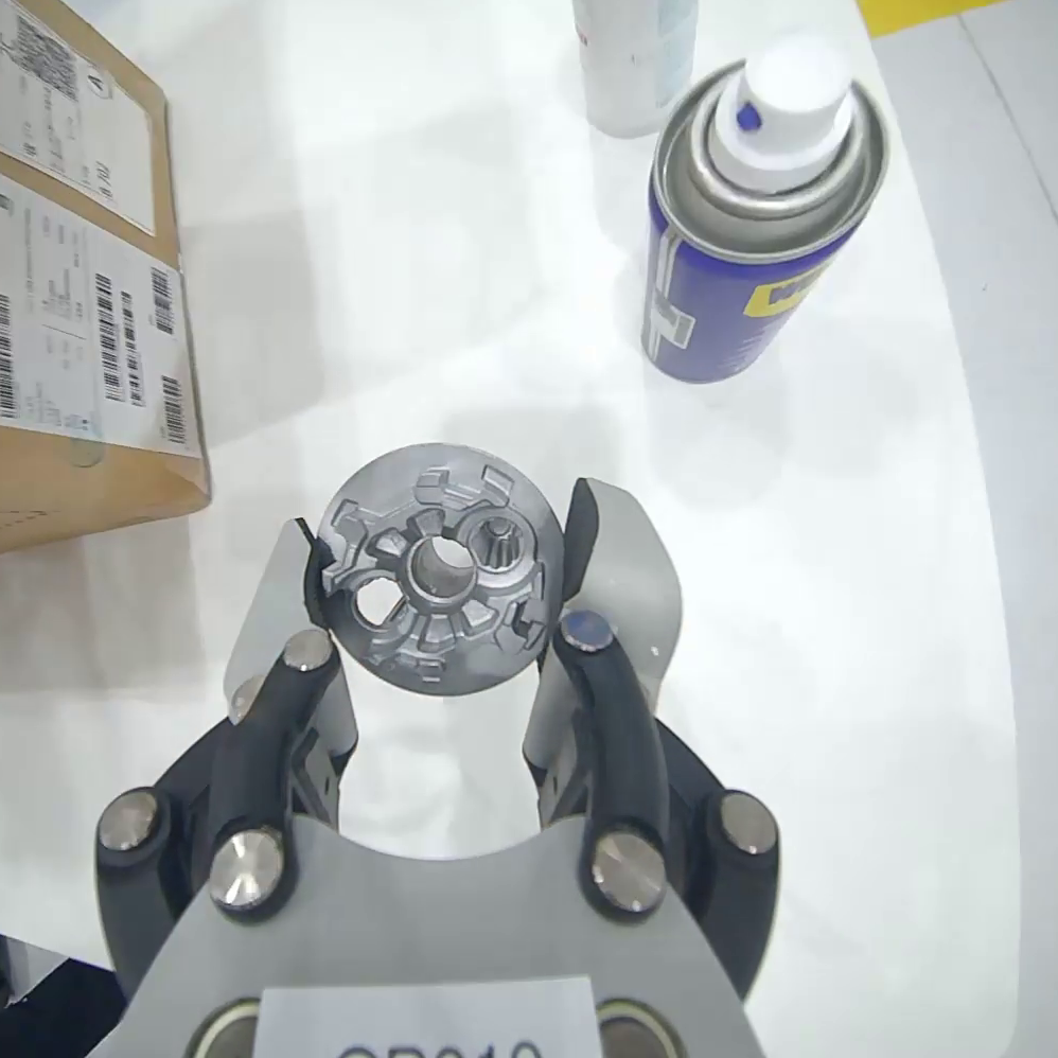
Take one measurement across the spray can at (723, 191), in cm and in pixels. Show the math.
Physical span: about 4.3 cm
Endpoints: (658, 143), (825, 267)
Span in the image = sqrt((825 - 658)^2 + (267 - 143)^2) = 208 px
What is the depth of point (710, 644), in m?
0.184
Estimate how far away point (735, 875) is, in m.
0.062
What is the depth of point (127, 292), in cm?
23.3
